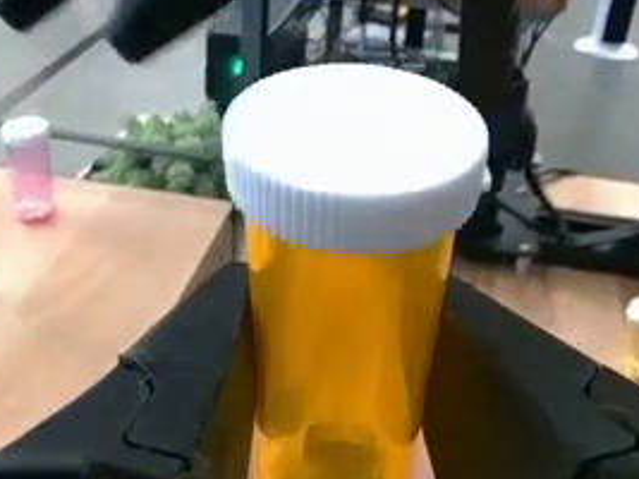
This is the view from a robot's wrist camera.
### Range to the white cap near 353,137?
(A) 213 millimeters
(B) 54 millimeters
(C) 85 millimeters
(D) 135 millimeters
(C) 85 millimeters

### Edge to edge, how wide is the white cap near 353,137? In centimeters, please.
2.7 centimeters.

